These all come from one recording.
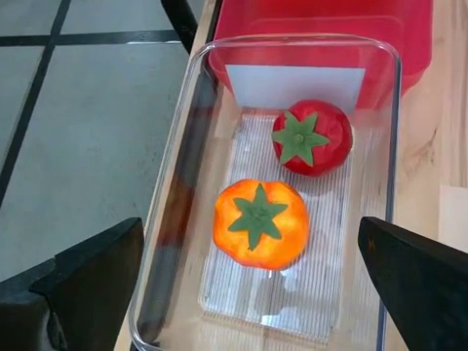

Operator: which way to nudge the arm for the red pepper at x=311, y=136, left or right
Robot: right
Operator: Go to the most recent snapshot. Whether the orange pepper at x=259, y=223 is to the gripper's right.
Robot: yes
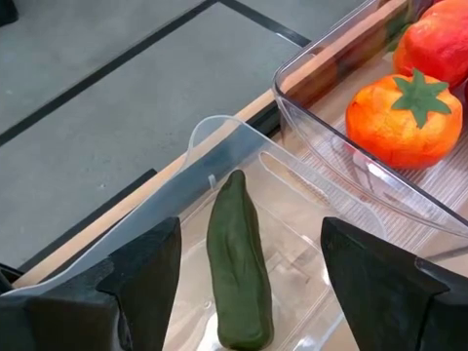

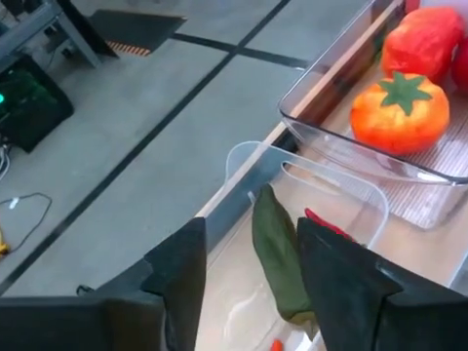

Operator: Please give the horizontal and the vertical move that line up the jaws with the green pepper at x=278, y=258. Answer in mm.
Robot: right by 36, down by 96
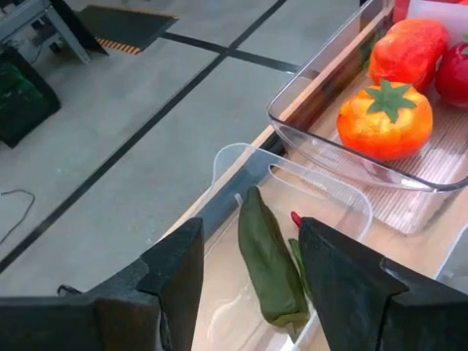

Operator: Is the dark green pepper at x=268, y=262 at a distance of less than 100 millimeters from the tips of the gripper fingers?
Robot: no
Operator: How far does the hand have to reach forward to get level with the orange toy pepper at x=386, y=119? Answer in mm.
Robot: 180
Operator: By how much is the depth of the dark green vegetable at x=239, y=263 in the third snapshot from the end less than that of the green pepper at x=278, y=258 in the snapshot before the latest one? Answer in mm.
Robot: 50
